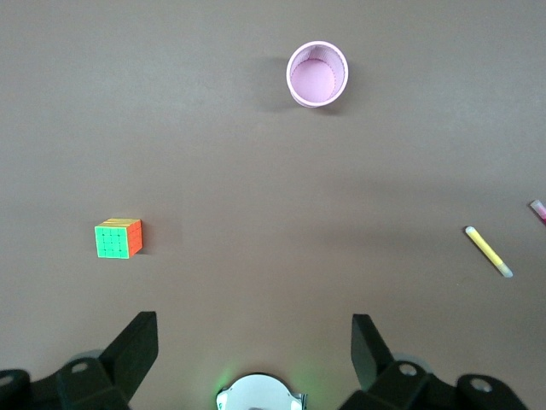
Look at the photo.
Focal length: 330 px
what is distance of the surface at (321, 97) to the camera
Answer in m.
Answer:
0.566
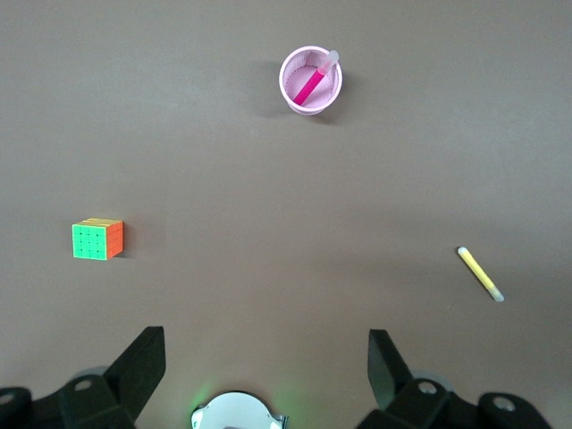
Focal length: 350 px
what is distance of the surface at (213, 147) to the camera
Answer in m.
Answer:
0.612
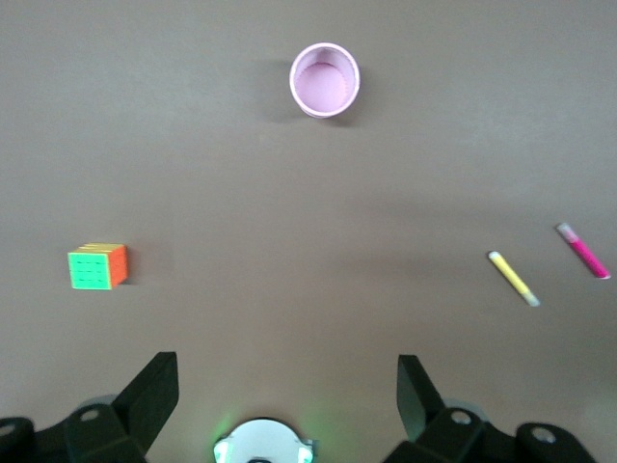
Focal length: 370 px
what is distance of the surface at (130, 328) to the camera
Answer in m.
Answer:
0.669
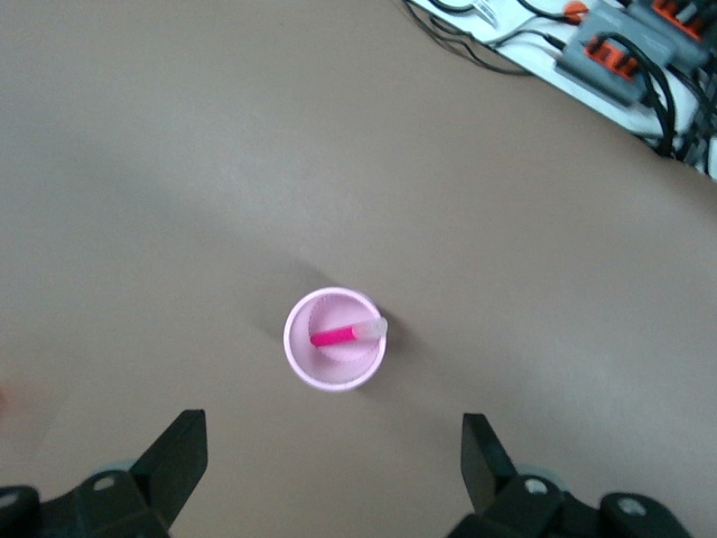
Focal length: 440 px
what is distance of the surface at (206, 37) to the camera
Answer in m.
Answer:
0.489
